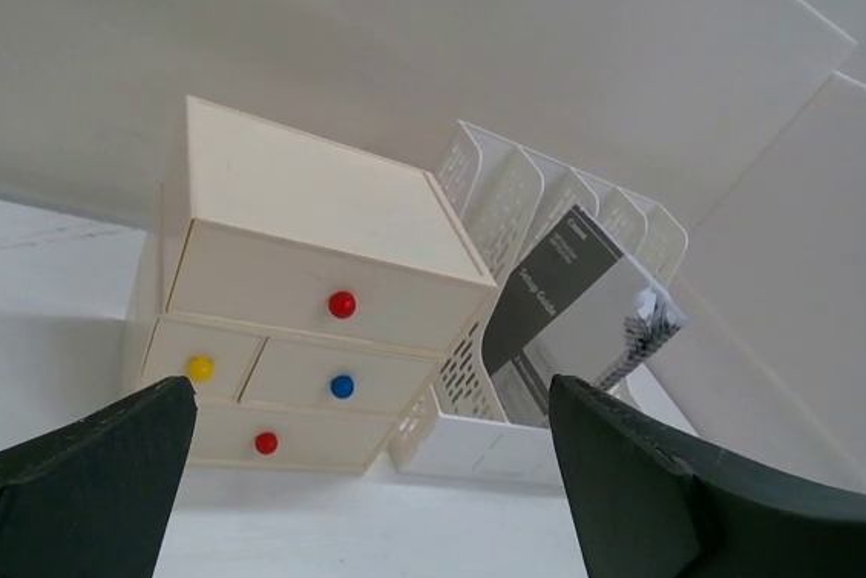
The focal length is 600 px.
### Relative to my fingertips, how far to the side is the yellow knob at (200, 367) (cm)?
12.8 cm left

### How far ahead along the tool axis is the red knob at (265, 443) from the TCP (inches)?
6.1 in

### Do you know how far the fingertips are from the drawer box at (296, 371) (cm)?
31.7 cm

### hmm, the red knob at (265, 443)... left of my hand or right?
left

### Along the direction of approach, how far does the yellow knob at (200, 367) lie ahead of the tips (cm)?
16.0 cm

